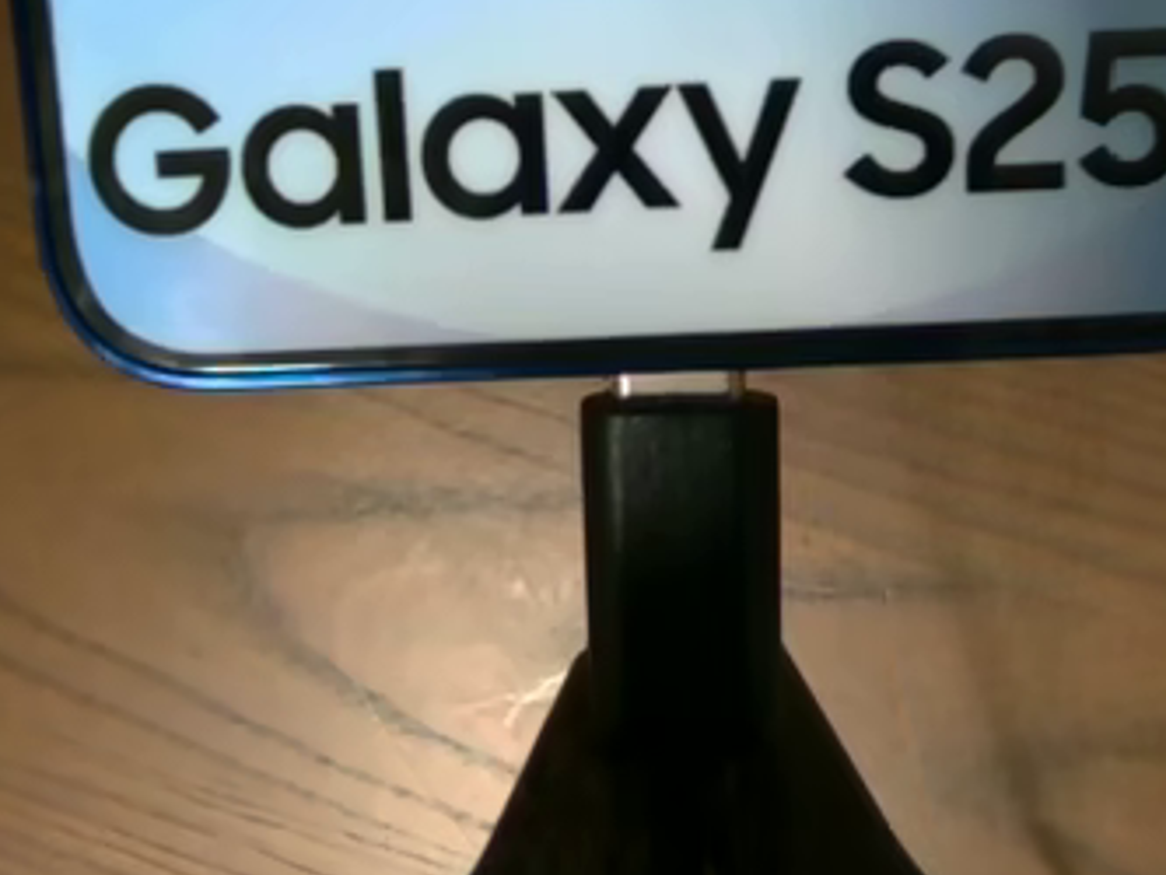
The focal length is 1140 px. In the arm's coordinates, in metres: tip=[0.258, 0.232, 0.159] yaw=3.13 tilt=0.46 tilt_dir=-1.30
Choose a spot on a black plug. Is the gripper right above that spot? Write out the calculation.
Black plug: at (684, 498)
Going straight down, the gripper lands at: (757, 499)
Offset right in the image: about 0.005 m, ignoring height (the point only appears left of the landing spot because of the viewpoint)
Offset up in the image: about 0.024 m
Image right, in the arm's axes = (cos(yaw), sin(yaw)) = (cos(3.13), sin(3.13)) = (-1.000, 0.012)
Image up, in the arm's axes = (-sin(yaw), cos(yaw)) = (-0.012, -1.000)
Move = offset right * image right + offset up * image up = 0.005 * (-1.000, 0.012) + 0.024 * (-0.012, -1.000) = (-0.005, -0.024) m
Goal = tip + move = (0.258, 0.232) + (-0.005, -0.024) = (0.253, 0.208) m
Length of the move = sqrt((-0.005)^2 + (-0.024)^2) = 0.025 m
Lined up (within 0.02 m)? 0.025 >= 0.02, so no
